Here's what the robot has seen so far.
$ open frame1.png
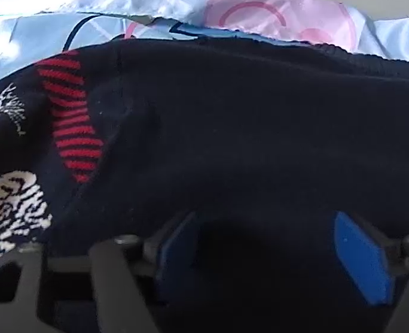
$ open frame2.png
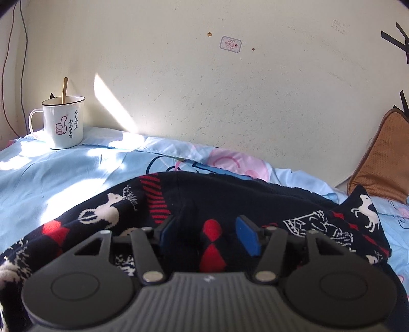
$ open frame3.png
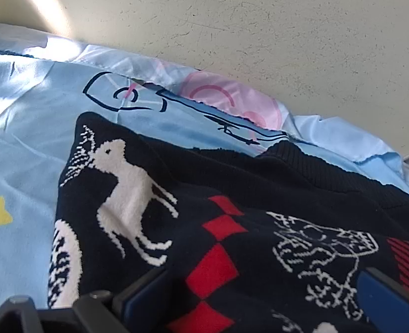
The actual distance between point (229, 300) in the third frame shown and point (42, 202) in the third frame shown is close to 118 millimeters.
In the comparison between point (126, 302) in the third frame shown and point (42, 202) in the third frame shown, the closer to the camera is point (126, 302) in the third frame shown.
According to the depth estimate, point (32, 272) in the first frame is 89 millimeters from the camera.
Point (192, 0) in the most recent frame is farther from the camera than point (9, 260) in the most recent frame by 215 millimeters.
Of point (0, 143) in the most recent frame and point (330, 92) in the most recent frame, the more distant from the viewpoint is point (330, 92) in the most recent frame.
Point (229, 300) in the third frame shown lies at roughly 130 millimeters from the camera.
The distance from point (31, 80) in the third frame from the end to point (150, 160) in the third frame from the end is 89 millimeters.
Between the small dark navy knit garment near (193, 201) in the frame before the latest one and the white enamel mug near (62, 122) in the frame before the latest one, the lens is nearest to the small dark navy knit garment.
